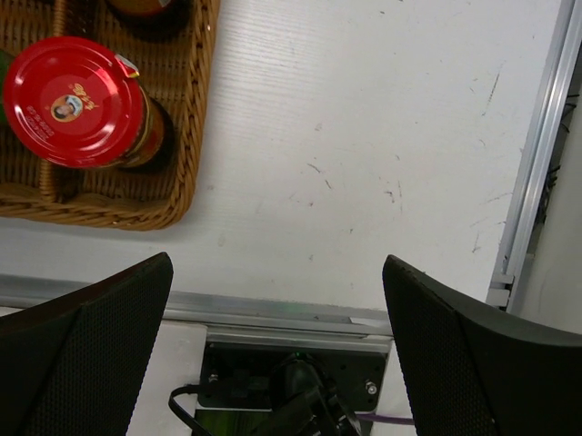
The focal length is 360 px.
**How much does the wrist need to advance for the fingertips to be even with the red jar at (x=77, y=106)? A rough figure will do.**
around 8 centimetres

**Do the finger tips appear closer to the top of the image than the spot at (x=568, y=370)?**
yes

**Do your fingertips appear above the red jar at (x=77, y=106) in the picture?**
no

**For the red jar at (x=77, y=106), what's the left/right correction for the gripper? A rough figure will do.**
10 centimetres left

